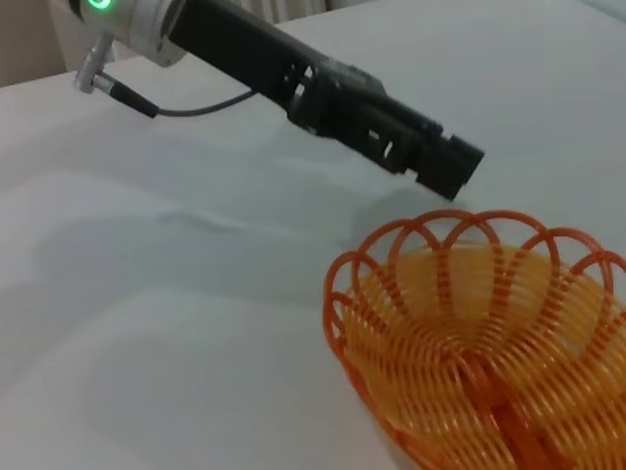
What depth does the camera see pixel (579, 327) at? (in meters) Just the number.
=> 0.414
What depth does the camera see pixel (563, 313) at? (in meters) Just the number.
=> 0.422
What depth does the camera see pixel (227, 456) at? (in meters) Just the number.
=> 0.390
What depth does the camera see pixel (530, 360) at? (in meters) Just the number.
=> 0.416
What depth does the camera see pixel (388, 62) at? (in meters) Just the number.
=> 0.737
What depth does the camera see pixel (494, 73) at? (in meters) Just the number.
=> 0.695
